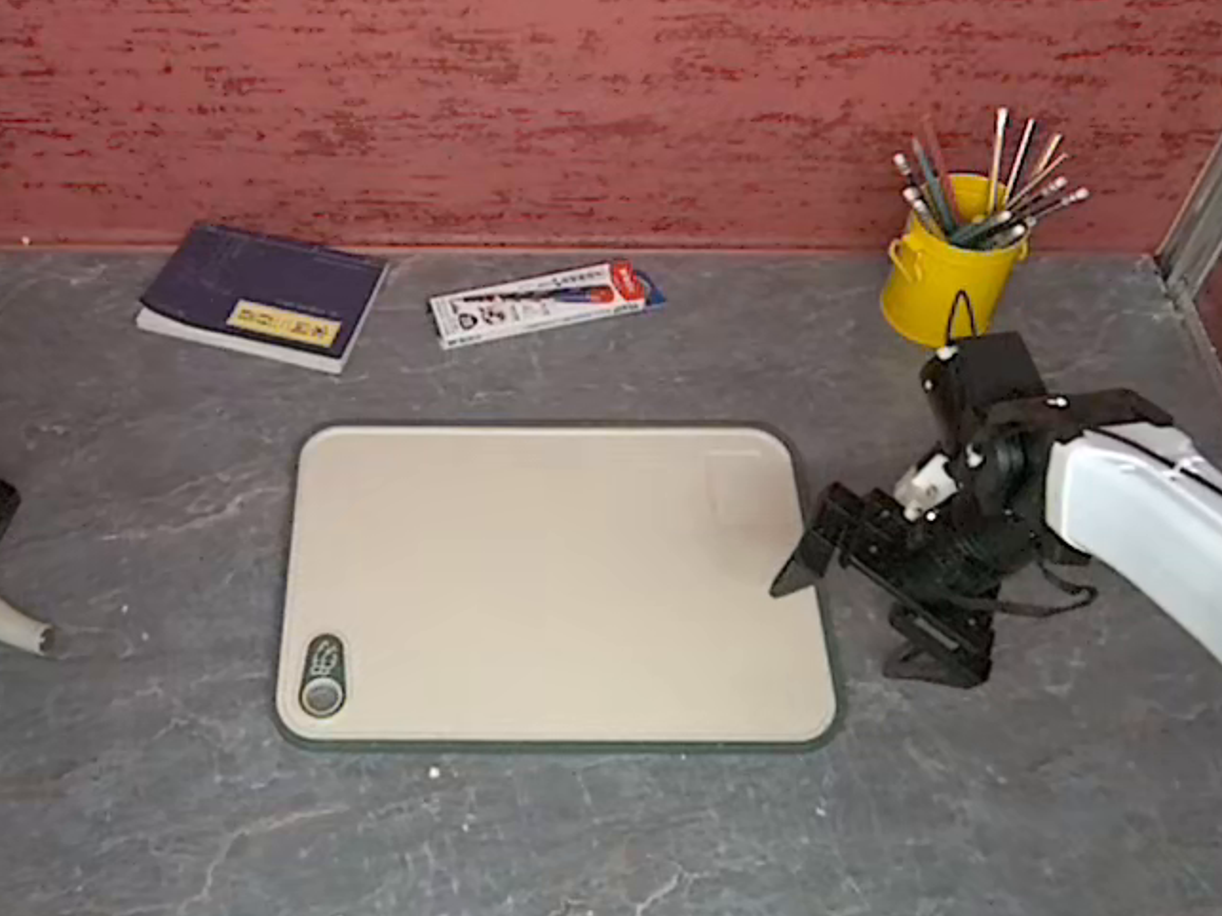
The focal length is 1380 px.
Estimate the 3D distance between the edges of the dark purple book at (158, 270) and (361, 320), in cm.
18.9
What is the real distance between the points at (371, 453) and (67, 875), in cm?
37.8
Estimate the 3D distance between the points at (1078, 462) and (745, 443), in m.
0.45
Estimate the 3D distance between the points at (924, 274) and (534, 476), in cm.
35.8
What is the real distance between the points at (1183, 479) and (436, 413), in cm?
61.4
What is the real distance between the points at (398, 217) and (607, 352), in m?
0.23
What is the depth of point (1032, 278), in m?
1.22
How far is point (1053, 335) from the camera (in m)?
1.19
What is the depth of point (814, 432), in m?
1.12
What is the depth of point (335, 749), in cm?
93.7
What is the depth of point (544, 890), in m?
0.88
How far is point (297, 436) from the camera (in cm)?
110.3
